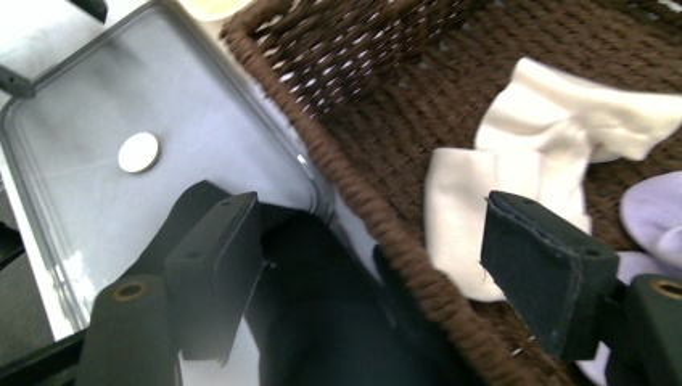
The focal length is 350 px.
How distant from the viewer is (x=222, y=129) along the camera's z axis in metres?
0.284

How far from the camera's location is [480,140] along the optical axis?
21.6 cm

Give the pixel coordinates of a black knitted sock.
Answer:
(322,320)

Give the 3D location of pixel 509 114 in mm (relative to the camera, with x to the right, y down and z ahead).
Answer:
(101, -46, 207)

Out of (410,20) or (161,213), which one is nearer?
(410,20)

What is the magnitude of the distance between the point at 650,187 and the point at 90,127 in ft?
1.392

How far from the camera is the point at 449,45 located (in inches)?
10.43

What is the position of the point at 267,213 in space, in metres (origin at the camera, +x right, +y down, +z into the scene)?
(-0.047, 0.014, 0.228)

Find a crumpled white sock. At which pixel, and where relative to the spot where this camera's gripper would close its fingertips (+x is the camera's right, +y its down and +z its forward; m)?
(555, 151), offset (0.116, -0.030, 0.088)

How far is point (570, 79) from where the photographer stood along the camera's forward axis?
197mm

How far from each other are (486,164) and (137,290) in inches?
6.99

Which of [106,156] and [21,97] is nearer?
[21,97]

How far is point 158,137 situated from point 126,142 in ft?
0.091

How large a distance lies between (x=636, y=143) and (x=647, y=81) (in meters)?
0.084

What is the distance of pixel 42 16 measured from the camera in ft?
1.239

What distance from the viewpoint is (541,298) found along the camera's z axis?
7.5cm

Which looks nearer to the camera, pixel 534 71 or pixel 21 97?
pixel 534 71

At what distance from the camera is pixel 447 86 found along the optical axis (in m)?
0.254

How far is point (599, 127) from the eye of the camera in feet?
0.628
